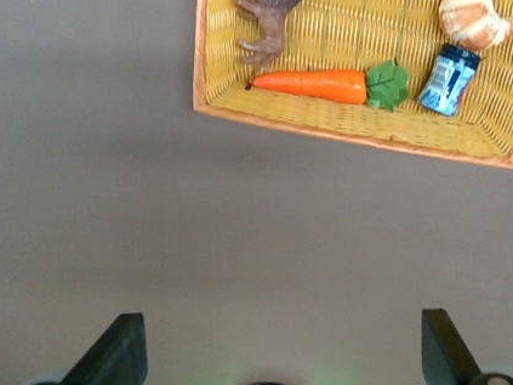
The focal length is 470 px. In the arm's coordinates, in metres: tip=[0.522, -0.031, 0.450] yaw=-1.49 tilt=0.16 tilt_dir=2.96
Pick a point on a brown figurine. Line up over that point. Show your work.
Brown figurine: at (272, 5)
Where the gripper would land: (319, 99)
Gap right in the image ≈ -0.052 m
Gap up in the image ≈ 0.112 m
Image right, in the arm's axes = (cos(yaw), sin(yaw)) = (cos(-1.49), sin(-1.49)) = (0.081, -0.997)
Image up, in the arm's axes = (-sin(yaw), cos(yaw)) = (0.997, 0.081)
Move = gap right × image right + gap up × image up = -0.052 × (0.081, -0.997) + 0.112 × (0.997, 0.081) = (0.107, 0.061) m
New position = tip + move = (0.522, -0.031) + (0.107, 0.061) = (0.629, 0.030) m
Length of the move = √(0.107² + 0.061²) = 0.123 m
Lined up before the move (within 0.02 m)? 0.123 ≥ 0.02, so no
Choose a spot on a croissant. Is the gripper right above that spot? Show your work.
Croissant: at (472, 22)
Where the gripper would land: (319, 99)
Gap right in the image ≈ 0.173 m
Gap up in the image ≈ 0.090 m
Image right, in the arm's axes = (cos(yaw), sin(yaw)) = (cos(-1.49), sin(-1.49)) = (0.081, -0.997)
Image up, in the arm's axes = (-sin(yaw), cos(yaw)) = (0.997, 0.081)
Move = gap right × image right + gap up × image up = 0.173 × (0.081, -0.997) + 0.090 × (0.997, 0.081) = (0.104, -0.165) m
New position = tip + move = (0.522, -0.031) + (0.104, -0.165) = (0.626, -0.196) m
Length of the move = √(0.104² + (-0.165)²) = 0.195 m
Lined up (within 0.02 m)? 0.195 ≥ 0.02, so no
